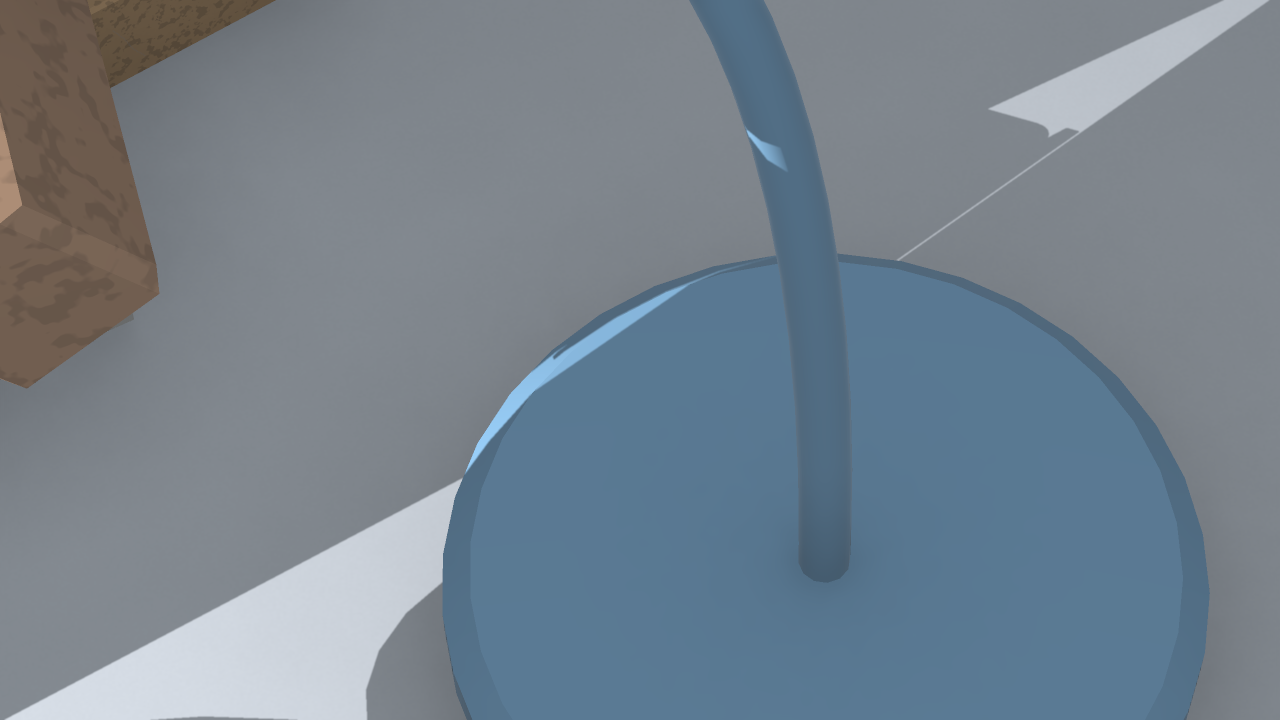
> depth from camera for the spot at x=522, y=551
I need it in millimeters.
599
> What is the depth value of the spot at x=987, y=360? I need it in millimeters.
617
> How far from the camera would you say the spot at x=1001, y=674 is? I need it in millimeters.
586
